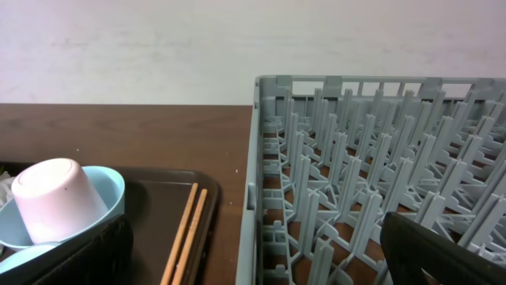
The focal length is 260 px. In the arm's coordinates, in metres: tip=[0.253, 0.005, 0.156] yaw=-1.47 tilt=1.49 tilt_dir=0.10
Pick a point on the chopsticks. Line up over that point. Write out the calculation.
Chopsticks: pixel (190, 234)
Spot straight below the gripper: below the image
Offset right in the image ≈ -0.071 m
Offset up in the image ≈ 0.133 m
Image right, in the arm's axes = (cos(yaw), sin(yaw)) = (cos(-1.47), sin(-1.47)) = (0.101, -0.995)
Image up, in the arm's axes = (-sin(yaw), cos(yaw)) = (0.995, 0.101)
Move = offset right × image right + offset up × image up = -0.071 × (0.101, -0.995) + 0.133 × (0.995, 0.101) = (0.125, 0.084) m
Goal = tip + move = (0.253, 0.005) + (0.125, 0.084) = (0.378, 0.089) m
Distance to move = √(0.125² + 0.084²) = 0.151 m
Lined up to begin with (within 0.02 m)? 0.151 ≥ 0.02, so no
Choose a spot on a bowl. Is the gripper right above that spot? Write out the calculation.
Bowl: pixel (115, 188)
Spot straight below the gripper: below the image
Offset right in the image ≈ -0.168 m
Offset up in the image ≈ 0.175 m
Image right, in the arm's axes = (cos(yaw), sin(yaw)) = (cos(-1.47), sin(-1.47)) = (0.101, -0.995)
Image up, in the arm's axes = (-sin(yaw), cos(yaw)) = (0.995, 0.101)
Move = offset right × image right + offset up × image up = -0.168 × (0.101, -0.995) + 0.175 × (0.995, 0.101) = (0.157, 0.185) m
Goal = tip + move = (0.253, 0.005) + (0.157, 0.185) = (0.410, 0.190) m
Distance to move = √(0.157² + 0.185²) = 0.243 m
Lined up (within 0.02 m)? 0.243 ≥ 0.02, so no
